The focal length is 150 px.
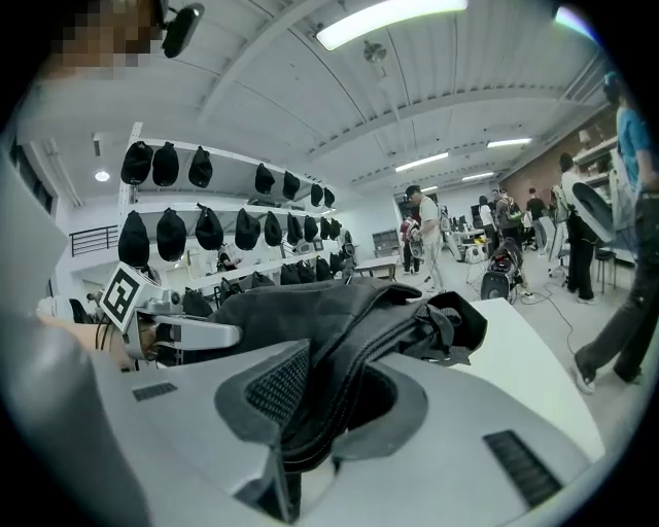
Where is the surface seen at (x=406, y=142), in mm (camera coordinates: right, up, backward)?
(1626, 2557, -2533)

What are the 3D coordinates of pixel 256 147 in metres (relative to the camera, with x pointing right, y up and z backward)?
(-1.115, 1.850, -1.971)

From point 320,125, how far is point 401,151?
2.128m

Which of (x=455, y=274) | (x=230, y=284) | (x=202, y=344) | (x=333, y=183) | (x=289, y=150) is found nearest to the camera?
(x=202, y=344)

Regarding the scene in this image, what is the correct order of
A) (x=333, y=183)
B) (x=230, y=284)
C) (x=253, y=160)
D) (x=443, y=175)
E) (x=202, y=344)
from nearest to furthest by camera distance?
(x=202, y=344)
(x=230, y=284)
(x=253, y=160)
(x=333, y=183)
(x=443, y=175)

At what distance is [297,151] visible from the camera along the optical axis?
2.421m

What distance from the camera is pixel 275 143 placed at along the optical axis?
2.019 m

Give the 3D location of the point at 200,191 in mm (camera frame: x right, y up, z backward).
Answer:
(-1183, 681, -1121)

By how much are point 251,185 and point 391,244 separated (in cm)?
438.7

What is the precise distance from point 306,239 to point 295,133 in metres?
1.838

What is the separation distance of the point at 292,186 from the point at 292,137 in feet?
4.945

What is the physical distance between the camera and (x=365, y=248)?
5024mm

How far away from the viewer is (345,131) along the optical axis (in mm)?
2087

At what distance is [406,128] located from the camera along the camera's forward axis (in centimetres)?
207.8

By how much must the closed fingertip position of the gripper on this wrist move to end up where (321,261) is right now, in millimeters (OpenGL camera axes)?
(-54, 85, -1400)

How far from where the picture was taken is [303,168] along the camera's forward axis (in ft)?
8.791

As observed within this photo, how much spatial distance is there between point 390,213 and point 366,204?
0.847 metres

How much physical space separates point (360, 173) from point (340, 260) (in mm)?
3300

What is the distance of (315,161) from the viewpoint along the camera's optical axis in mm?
2575

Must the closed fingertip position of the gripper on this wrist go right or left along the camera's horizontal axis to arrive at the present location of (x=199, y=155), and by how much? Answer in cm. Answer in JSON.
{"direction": "left", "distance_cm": 73.2}

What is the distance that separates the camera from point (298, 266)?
4.204ft

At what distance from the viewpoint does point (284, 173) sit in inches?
50.78

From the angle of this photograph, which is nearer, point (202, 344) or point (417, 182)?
point (202, 344)

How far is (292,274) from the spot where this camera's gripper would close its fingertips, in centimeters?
106.5

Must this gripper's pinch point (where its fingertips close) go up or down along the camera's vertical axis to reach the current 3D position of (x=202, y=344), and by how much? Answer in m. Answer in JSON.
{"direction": "down", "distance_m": 0.029}

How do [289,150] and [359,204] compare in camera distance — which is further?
[359,204]

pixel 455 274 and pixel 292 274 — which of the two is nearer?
pixel 292 274
